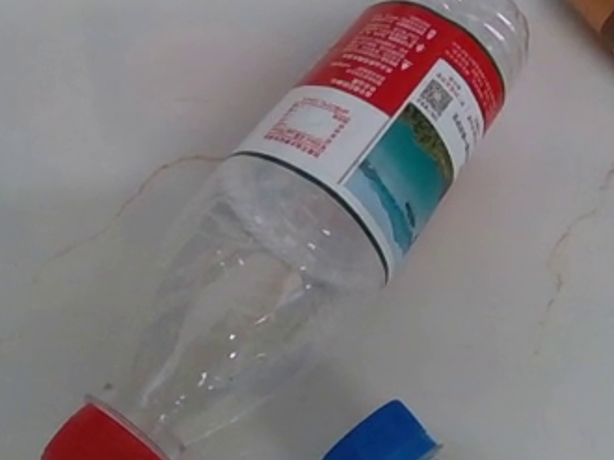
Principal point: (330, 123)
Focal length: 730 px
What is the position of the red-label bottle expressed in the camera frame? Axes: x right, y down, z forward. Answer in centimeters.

(0.0, 2.8, 22.0)

